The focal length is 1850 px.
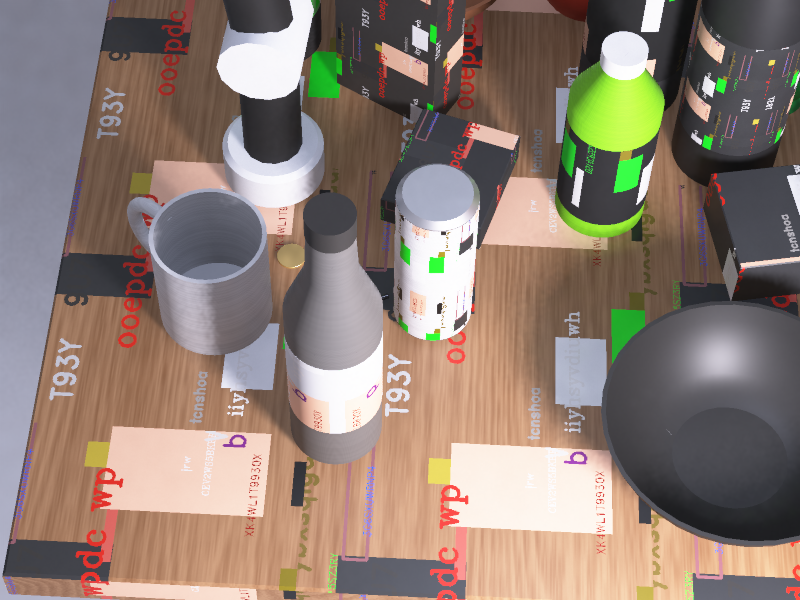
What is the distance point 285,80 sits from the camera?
1.202m

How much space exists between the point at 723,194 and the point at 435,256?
0.764ft

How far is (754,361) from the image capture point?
122.1 cm

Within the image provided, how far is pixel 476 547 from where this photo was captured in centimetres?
116.5

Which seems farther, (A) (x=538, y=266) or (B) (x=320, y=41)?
(B) (x=320, y=41)

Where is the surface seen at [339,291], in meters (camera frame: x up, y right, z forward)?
(0.005, -0.035, 1.059)

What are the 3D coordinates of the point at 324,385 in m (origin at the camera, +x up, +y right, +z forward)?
(-0.052, -0.046, 1.117)

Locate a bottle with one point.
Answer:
(333,339)

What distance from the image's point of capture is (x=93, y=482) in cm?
118.8

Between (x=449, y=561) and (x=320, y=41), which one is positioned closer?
(x=449, y=561)

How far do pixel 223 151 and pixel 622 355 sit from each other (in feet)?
1.063

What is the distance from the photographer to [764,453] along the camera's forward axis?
47.31 inches

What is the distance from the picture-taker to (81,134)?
251.8 centimetres

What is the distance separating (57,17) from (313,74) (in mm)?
1344

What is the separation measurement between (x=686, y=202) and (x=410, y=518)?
0.322 m

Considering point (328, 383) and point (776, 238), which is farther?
point (776, 238)

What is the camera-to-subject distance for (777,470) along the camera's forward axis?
3.919ft

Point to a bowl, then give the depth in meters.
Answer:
[712, 421], 1.215 meters

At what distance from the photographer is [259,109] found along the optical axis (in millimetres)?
1244
